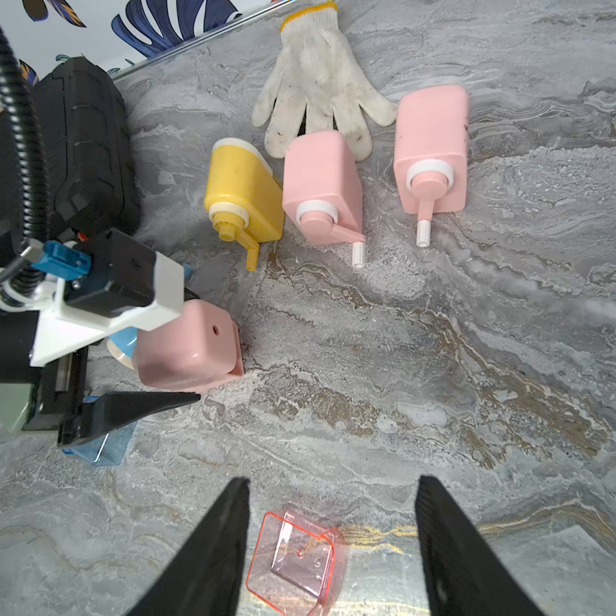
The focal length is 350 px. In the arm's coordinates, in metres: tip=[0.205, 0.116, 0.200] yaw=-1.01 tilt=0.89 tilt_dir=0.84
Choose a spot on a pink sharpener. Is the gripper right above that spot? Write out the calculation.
Pink sharpener: at (188, 347)
Where the gripper would land: (416, 467)
Offset right in the picture: about -0.161 m
Offset up in the picture: about 0.079 m
Picture right, in the arm's axes = (cos(yaw), sin(yaw)) = (cos(-1.01), sin(-1.01)) = (0.532, -0.847)
Picture up, in the arm's axes = (-sin(yaw), cos(yaw)) = (0.847, 0.532)
Move = offset right * picture right + offset up * picture up = -0.161 * (0.532, -0.847) + 0.079 * (0.847, 0.532) = (-0.019, 0.178) m
New position = tip + move = (0.205, 0.116) + (-0.019, 0.178) = (0.186, 0.294) m
Distance to move = sqrt((-0.019)^2 + 0.178^2) = 0.179 m
Lined up (within 0.02 m)? 0.179 >= 0.02, so no
